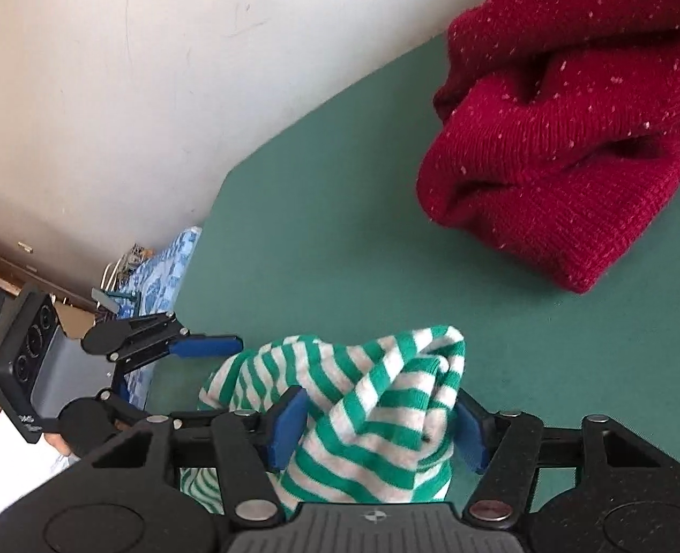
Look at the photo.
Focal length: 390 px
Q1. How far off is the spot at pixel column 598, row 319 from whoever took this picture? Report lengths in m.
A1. 0.124

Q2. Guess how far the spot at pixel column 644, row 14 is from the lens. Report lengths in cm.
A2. 8.6

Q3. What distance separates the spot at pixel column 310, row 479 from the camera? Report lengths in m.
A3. 0.135

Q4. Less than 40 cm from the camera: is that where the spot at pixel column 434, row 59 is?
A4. Yes.

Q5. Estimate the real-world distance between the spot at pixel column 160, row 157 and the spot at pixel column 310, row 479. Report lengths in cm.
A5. 62.5

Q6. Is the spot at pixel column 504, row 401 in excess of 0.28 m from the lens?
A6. No.

